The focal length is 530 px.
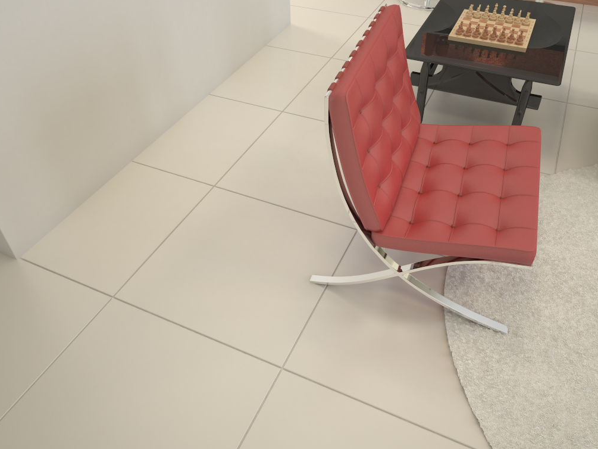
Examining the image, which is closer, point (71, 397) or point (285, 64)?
point (71, 397)

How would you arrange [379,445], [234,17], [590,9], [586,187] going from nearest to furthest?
[379,445] → [586,187] → [234,17] → [590,9]

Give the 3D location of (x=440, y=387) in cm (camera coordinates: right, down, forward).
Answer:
(44, 51, 168)

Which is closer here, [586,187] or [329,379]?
[329,379]

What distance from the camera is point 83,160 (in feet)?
7.44

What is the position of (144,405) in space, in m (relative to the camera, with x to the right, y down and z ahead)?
(-0.47, 0.56, 1.66)

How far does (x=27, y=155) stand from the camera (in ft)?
6.55

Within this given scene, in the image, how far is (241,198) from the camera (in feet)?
7.69

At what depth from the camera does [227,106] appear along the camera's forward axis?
9.56 feet

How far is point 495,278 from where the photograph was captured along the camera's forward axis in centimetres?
198

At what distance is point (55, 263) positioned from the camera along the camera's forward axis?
209cm

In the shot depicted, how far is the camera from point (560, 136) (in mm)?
2638

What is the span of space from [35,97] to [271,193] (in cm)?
101

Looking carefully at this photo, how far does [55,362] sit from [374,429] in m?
1.05

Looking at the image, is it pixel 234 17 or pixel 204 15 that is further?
pixel 234 17

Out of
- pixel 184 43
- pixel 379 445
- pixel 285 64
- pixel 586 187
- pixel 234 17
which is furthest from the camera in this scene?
pixel 285 64

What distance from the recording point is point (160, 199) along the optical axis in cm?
235

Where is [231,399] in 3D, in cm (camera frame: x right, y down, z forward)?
(-21, 54, 166)

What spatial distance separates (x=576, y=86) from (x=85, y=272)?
109 inches

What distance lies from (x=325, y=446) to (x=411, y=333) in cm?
49

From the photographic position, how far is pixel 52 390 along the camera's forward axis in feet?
5.56

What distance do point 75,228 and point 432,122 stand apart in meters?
1.81

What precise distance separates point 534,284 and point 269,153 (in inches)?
52.1
